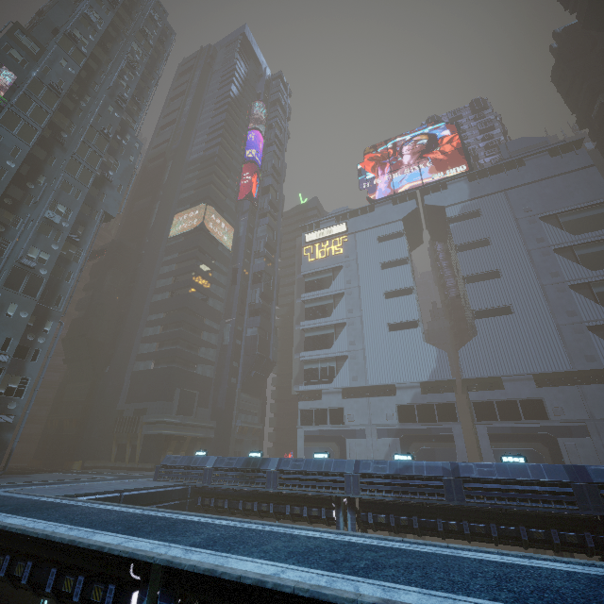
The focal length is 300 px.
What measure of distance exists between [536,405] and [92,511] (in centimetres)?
4548

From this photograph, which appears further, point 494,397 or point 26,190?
point 494,397

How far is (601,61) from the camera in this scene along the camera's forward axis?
51781 millimetres

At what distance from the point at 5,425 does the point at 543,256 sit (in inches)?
2599

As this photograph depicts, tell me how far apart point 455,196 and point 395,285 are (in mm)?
19706

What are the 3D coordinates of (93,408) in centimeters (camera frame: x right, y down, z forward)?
(-2939, 1500, 4266)

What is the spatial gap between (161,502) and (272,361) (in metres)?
34.3

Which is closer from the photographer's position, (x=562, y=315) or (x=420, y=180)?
(x=562, y=315)

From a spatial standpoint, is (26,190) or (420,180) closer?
(26,190)

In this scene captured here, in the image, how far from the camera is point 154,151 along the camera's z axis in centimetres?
7000

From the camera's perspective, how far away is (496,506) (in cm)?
1606

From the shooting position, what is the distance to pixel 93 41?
40.4 metres

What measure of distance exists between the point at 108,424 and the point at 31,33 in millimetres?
51510

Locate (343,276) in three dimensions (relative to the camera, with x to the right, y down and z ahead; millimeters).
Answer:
(8022, -4958, 57688)

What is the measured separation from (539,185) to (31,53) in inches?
2792

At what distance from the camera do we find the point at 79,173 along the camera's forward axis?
35406mm

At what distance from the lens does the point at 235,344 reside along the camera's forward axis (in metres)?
53.3

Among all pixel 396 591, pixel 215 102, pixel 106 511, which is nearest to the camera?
pixel 396 591

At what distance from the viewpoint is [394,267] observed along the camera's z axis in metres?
53.7

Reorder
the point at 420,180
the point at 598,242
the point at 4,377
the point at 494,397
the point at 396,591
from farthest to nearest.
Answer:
the point at 420,180 → the point at 598,242 → the point at 494,397 → the point at 4,377 → the point at 396,591

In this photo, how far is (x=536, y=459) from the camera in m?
35.3

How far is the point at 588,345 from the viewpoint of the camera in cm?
3744

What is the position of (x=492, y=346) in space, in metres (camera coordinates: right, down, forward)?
(26.41, 6.23, 41.94)
